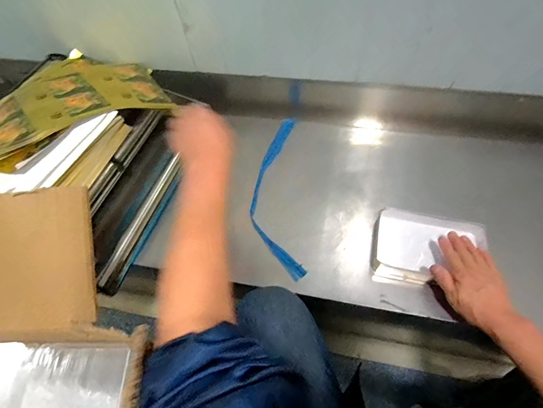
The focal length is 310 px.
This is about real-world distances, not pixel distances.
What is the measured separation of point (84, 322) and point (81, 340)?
30 millimetres

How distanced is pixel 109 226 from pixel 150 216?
0.360 ft

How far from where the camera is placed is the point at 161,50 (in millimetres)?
733

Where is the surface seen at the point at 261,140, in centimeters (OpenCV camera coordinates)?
(-2.4, -15.6, 77.0)

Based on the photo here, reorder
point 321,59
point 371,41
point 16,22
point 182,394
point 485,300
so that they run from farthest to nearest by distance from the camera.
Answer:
point 16,22
point 321,59
point 371,41
point 485,300
point 182,394

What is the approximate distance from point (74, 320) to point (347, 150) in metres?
0.615

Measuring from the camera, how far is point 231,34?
696 millimetres

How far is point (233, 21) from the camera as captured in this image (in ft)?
2.208

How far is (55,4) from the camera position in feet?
2.321

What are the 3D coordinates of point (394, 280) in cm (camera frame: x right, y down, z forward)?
(21.5, 13.3, 54.6)

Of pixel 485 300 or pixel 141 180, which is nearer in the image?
pixel 485 300

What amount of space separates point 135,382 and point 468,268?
48.8cm

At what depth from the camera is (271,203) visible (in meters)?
0.640

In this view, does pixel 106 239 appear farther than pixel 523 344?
Yes

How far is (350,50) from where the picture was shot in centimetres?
63.2

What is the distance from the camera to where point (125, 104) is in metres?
0.611

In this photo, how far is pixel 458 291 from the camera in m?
0.478

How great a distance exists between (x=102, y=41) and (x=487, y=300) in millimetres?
945

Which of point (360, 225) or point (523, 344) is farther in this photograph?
point (360, 225)

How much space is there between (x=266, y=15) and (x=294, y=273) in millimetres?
525

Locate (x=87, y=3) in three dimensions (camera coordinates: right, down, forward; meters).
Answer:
(-0.404, -0.441, 0.688)

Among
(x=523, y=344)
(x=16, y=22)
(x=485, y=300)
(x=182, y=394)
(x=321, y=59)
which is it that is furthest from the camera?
(x=16, y=22)

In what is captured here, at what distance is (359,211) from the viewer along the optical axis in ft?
2.082
